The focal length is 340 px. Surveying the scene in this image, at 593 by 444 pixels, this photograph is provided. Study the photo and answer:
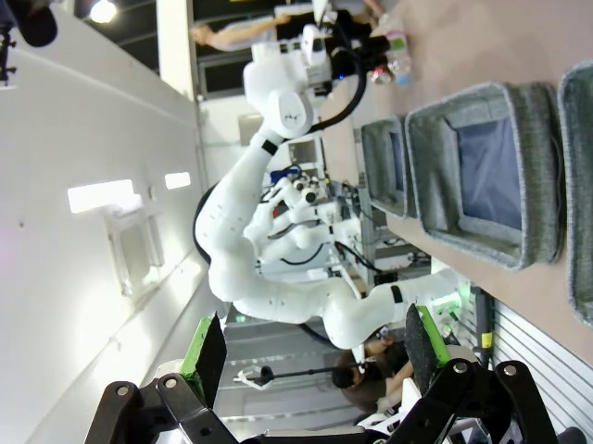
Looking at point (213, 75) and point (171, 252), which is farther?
point (213, 75)

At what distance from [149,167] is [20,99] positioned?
2.168 meters

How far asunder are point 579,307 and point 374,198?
0.731 meters

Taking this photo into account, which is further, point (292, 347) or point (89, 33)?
point (292, 347)

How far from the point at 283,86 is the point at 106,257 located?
2472 mm

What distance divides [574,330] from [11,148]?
7.839 feet

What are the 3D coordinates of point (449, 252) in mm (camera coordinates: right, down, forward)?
(320, 43, 650)

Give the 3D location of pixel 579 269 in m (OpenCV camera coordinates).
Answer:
(0.260, 0.035, 0.229)

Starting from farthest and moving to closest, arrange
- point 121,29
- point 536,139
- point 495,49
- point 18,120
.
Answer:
point 121,29 > point 18,120 > point 495,49 > point 536,139

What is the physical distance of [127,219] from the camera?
297.0 centimetres

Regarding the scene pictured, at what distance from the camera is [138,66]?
11.118 ft

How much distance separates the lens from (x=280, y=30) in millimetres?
2901

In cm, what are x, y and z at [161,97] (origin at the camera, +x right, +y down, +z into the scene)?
(-182.5, -184.0, 419.0)

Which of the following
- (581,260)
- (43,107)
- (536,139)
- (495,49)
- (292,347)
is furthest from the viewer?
(292,347)

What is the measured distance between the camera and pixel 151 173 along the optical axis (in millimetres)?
3705

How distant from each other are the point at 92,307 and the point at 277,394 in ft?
7.964

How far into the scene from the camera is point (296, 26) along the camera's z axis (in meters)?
2.883

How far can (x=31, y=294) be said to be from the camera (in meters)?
1.549

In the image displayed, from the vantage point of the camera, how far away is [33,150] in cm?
166.8

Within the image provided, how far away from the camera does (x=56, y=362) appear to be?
1644 mm

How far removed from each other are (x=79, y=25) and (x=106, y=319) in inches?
96.74

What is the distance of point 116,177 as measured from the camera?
2.841m

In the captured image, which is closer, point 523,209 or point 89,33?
point 523,209
